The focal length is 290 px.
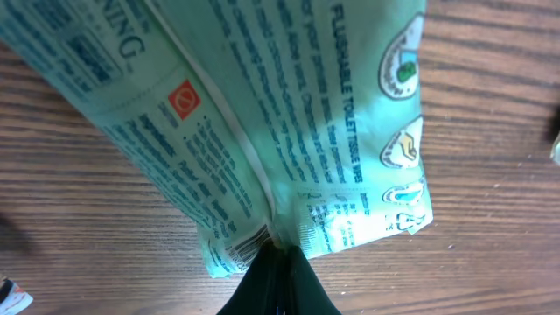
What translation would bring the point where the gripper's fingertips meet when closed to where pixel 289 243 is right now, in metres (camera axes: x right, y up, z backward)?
(0.004, 0.005, 0.000)

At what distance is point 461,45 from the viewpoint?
75mm

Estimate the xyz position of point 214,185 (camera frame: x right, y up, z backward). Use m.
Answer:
(-0.019, -0.008, -0.081)

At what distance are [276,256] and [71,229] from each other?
0.247ft

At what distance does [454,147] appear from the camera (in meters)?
0.095

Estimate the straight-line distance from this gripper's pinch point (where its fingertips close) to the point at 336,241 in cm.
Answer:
2.1

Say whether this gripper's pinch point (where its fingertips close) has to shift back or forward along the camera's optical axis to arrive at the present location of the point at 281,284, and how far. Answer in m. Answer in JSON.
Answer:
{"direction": "back", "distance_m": 0.019}

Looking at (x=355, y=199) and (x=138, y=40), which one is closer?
(x=138, y=40)

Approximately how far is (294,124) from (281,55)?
0.018m

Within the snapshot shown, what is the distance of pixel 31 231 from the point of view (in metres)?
0.099

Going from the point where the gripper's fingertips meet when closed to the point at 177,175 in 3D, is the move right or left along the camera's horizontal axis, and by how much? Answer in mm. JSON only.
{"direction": "left", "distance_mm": 27}

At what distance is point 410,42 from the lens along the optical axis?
64 mm

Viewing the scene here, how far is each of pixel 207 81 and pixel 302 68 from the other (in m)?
0.023

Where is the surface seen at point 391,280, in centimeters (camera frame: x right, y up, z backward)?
(5.5, -6.2, -14.2)

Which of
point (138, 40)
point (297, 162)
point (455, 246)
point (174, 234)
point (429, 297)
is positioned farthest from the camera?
point (429, 297)

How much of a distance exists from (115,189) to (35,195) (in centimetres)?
2.5

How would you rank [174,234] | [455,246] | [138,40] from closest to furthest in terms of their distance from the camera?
1. [138,40]
2. [174,234]
3. [455,246]

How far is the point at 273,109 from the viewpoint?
0.239 feet

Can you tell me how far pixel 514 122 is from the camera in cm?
9.1

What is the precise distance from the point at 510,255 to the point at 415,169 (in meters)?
0.104

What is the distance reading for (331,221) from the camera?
94 mm

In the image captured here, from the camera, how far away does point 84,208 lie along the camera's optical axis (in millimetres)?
95

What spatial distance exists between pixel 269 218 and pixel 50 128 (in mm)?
68

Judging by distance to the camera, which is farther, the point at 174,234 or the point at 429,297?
the point at 429,297

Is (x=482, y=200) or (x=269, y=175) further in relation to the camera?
(x=482, y=200)

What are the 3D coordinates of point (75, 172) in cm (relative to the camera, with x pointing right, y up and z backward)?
(-6.3, -0.5, -8.6)

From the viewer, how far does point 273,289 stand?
71mm
